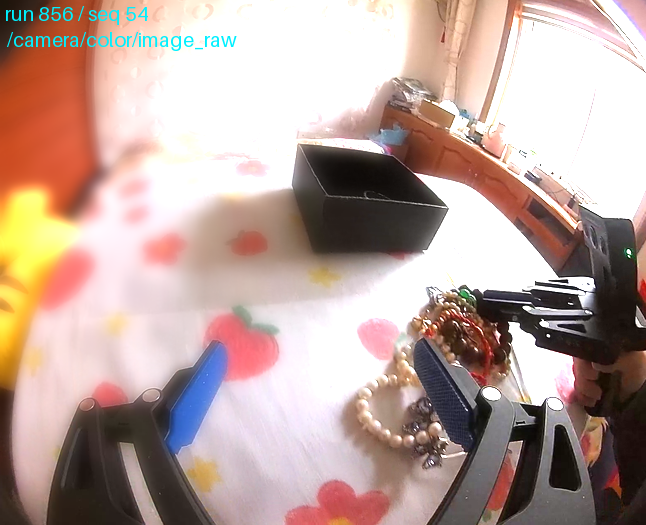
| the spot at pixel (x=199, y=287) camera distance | 17.3 centimeters |
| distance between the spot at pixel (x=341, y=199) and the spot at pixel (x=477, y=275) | 18.0 centimeters |
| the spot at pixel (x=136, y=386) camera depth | 10.9 centimeters |
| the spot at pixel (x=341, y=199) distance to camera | 18.6 centimeters |
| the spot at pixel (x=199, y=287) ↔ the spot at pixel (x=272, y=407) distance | 10.2 centimeters |
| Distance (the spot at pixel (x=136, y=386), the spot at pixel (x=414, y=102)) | 228.3 centimeters |
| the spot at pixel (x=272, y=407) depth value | 12.3 centimeters |
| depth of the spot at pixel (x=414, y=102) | 170.3 centimeters |
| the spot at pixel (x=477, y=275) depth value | 24.7 centimeters |
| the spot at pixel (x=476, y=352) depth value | 15.9 centimeters |
